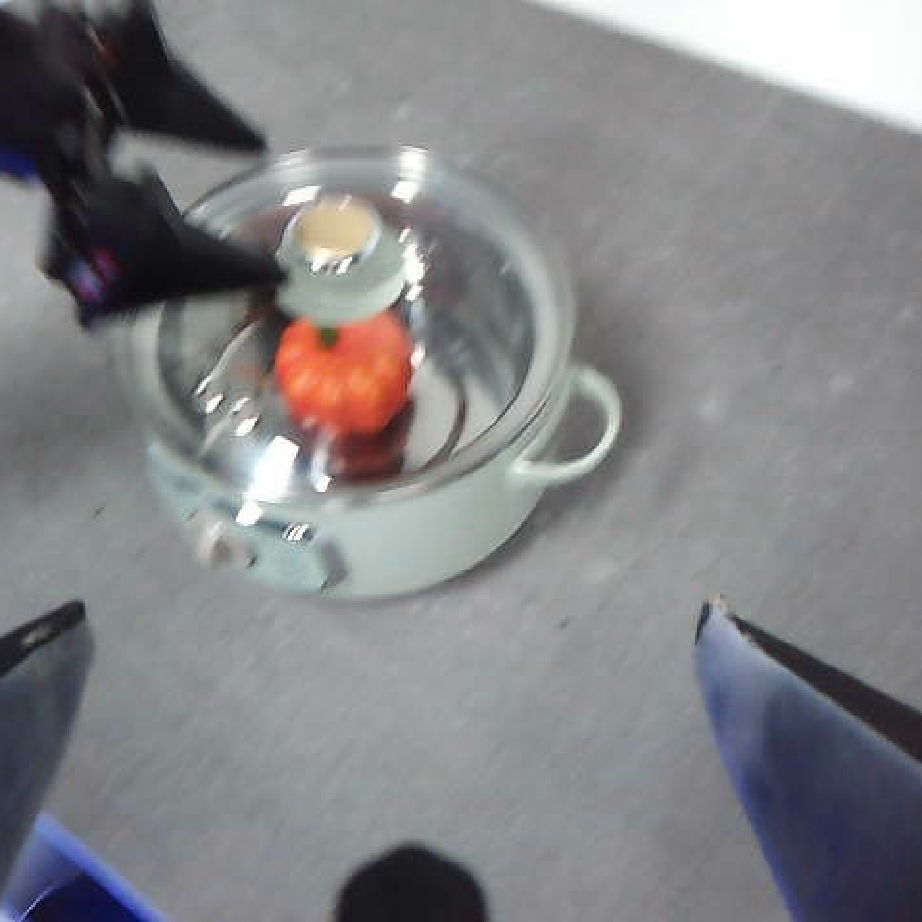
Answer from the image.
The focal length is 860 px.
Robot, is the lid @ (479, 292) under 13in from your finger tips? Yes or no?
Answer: No
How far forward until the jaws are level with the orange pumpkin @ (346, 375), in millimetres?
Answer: Something like 344mm.
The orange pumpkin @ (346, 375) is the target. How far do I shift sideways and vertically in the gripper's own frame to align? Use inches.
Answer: Move 1.1in left and 2.2in down.
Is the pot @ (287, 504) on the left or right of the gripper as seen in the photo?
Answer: Looks like left.
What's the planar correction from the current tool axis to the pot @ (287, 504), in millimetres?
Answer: You'd move 50mm left and 92mm down.
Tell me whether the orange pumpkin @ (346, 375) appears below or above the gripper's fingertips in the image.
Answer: The orange pumpkin @ (346, 375) appears above the gripper's fingertips in the image.
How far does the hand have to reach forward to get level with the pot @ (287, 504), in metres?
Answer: 0.249m in the pointing direction.
